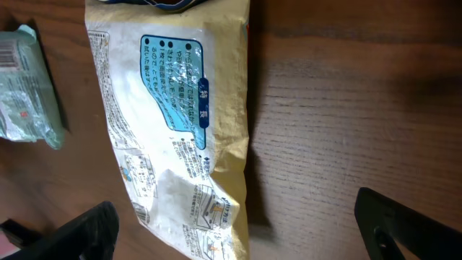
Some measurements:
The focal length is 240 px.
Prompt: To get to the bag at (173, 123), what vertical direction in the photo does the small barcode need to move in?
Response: up

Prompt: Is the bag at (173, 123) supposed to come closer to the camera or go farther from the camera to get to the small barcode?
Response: farther

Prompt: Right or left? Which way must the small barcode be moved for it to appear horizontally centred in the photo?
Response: right

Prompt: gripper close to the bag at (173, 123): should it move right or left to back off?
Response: right

